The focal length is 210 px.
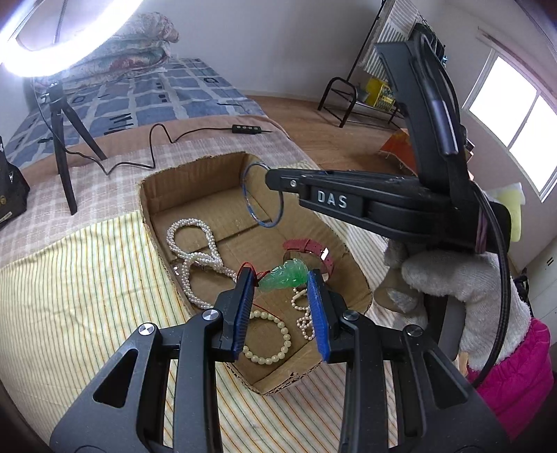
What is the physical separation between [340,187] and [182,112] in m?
0.569

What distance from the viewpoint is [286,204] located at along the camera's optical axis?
0.283 meters

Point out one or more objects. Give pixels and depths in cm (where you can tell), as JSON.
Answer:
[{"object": "thin blue metal bangle", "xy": [263, 197]}, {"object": "green carved jade pendant", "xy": [283, 277], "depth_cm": 11.4}]

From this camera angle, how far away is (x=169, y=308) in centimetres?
19.3

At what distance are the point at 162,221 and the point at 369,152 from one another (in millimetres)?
1577

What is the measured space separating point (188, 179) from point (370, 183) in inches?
9.50

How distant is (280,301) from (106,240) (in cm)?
23.4

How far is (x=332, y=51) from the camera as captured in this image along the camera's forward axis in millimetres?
1479

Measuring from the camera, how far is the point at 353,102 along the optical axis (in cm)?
145.2

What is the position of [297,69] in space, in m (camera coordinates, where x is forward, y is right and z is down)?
(1.531, 0.158, -1.306)

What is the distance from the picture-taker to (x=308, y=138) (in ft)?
4.246

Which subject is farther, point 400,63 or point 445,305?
point 445,305

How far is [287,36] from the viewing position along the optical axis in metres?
1.223

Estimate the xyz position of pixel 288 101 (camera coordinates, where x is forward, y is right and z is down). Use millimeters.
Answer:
(1684, 83, -1035)

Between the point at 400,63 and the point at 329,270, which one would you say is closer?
the point at 400,63

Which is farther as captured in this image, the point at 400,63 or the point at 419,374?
the point at 400,63

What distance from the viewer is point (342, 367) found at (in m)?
0.202

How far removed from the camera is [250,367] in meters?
0.177
